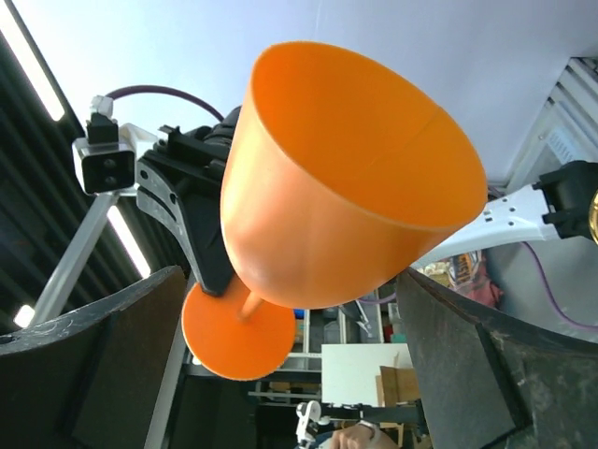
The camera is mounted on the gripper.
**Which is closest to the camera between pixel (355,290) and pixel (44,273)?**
Pixel (355,290)

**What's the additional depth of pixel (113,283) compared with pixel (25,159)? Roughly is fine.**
1.2 meters

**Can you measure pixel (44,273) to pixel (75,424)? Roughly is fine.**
2.5 meters

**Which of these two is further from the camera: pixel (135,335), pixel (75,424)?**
Pixel (135,335)

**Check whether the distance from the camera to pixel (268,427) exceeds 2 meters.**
Yes

